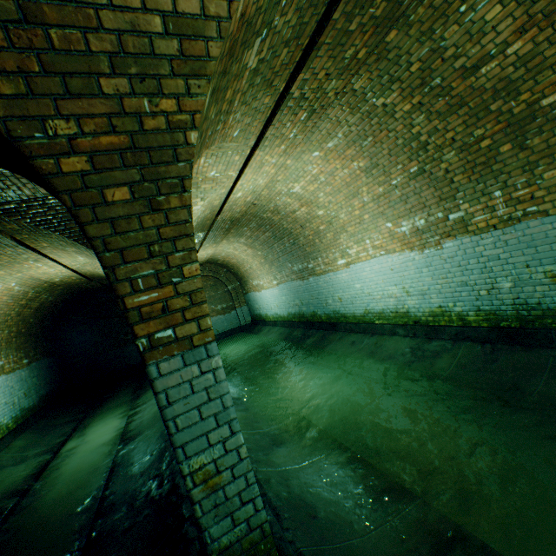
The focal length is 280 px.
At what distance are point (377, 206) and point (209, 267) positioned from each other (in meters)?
12.4

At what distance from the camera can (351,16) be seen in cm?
265

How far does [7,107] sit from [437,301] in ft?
20.5

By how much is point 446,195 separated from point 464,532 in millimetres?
4431

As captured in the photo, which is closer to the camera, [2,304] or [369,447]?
[369,447]

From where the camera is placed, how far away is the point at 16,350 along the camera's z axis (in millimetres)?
9508

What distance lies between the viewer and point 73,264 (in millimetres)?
8352

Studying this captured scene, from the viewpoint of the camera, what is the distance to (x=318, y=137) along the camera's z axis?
496cm

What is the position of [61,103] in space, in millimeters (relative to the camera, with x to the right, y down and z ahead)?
(-1136, -913, 1457)

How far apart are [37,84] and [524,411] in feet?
17.4

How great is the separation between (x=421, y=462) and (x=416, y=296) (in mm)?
3414

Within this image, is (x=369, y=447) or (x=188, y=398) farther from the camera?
(x=369, y=447)

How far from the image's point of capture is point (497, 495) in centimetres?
261

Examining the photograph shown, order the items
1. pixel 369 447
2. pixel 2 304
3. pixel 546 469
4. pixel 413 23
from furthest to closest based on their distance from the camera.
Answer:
pixel 2 304 → pixel 369 447 → pixel 413 23 → pixel 546 469

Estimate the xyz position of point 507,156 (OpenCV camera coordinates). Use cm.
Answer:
(314, -165, 379)

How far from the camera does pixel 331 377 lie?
6535 millimetres

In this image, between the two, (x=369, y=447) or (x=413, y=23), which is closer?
(x=413, y=23)

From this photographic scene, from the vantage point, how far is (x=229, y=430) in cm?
190

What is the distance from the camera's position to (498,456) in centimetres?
303

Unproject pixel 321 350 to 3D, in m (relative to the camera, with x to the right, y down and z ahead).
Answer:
(1.31, 2.16, 8.28)

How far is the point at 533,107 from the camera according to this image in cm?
333

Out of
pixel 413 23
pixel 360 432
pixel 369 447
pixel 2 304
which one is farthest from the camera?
pixel 2 304

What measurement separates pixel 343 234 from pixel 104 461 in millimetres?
7481
